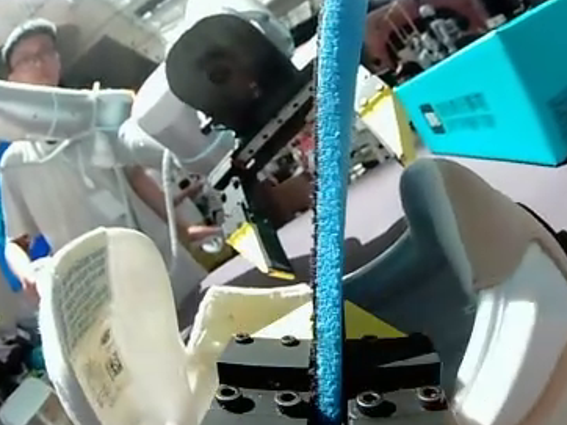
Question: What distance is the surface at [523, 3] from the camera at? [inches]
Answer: In this image, the depth of the surface at [523, 3] is roughly 137.2 inches.

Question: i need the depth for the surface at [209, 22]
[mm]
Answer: The estimated depth of the surface at [209, 22] from the camera is 170 millimetres.

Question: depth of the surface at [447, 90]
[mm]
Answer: The z-distance from the camera to the surface at [447, 90] is 360 millimetres.

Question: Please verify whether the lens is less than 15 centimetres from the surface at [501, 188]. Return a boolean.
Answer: False

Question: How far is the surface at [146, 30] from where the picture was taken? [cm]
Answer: From where the picture was taken, the surface at [146, 30] is about 506.9 centimetres away.

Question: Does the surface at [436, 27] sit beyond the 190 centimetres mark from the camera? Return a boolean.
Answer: True

